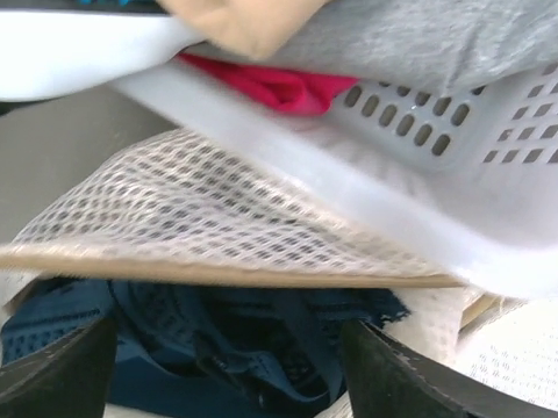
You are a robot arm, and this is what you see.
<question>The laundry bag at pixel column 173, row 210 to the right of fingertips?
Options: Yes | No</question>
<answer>No</answer>
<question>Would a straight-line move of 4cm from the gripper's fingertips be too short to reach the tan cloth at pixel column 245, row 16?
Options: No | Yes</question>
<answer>Yes</answer>
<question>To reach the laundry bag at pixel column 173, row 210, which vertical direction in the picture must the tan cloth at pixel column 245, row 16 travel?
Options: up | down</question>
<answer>down</answer>
